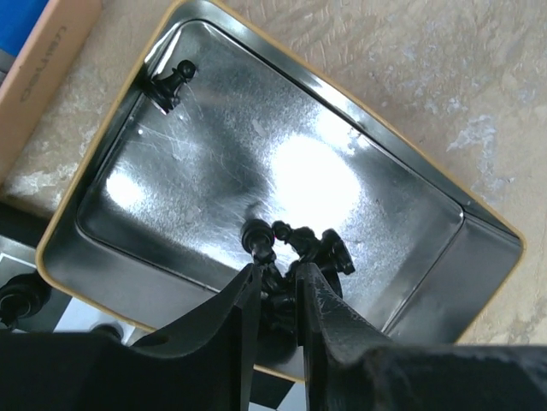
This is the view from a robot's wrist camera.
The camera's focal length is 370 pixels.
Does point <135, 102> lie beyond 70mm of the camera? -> Yes.
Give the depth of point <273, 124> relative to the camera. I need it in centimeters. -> 17.9cm.
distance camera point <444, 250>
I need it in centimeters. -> 21.8cm.
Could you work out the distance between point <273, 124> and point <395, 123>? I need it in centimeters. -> 6.7cm.
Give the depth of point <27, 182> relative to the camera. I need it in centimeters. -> 17.1cm.
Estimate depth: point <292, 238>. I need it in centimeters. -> 19.6cm.
